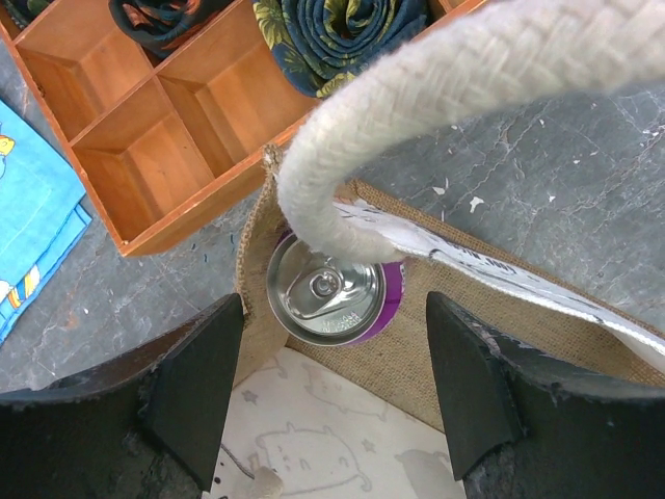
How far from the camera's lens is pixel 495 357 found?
87mm

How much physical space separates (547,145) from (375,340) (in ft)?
0.56

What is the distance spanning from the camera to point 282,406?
226mm

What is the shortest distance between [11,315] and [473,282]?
15.54 inches

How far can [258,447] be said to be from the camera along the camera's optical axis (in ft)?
0.63

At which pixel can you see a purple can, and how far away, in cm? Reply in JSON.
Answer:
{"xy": [327, 295], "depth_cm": 17.6}

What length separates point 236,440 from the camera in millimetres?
185

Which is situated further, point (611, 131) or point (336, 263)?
point (611, 131)

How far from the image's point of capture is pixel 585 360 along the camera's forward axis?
0.839 feet

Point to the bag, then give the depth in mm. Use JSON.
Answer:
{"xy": [358, 372], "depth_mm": 293}

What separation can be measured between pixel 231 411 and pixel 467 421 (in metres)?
0.13

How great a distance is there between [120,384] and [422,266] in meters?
0.23

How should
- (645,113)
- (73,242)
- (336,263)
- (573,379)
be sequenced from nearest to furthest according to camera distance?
(573,379) → (336,263) → (645,113) → (73,242)

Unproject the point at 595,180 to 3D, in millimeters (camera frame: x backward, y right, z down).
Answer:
(-248, 159, -42)

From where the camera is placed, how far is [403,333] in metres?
0.28

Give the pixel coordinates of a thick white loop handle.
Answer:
(447, 94)

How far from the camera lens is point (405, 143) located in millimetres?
274

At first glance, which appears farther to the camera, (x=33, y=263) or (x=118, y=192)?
(x=33, y=263)

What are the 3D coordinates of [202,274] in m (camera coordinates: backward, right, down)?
(-0.319, -0.108, 0.021)

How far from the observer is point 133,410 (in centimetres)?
7.0
